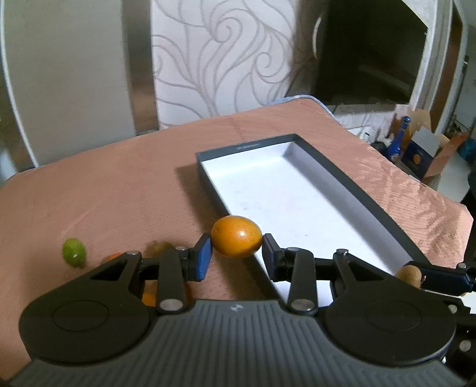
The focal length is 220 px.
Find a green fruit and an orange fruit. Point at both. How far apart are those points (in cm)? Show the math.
Green fruit: at (73, 249), depth ~ 19.0 cm
Orange fruit: at (237, 237), depth ~ 13.9 cm
Difference in the image plane ~ 18.5 cm
Depth difference = 19.0 - 13.9 = 5.1 cm
Straight-line distance = sqrt(difference in the image plane**2 + depth difference**2) = sqrt(18.5**2 + 5.1**2) = 19.2 cm
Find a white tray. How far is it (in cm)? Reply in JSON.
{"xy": [276, 182], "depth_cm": 32.5}
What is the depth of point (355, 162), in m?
0.390
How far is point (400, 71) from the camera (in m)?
0.743
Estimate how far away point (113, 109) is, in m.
0.410
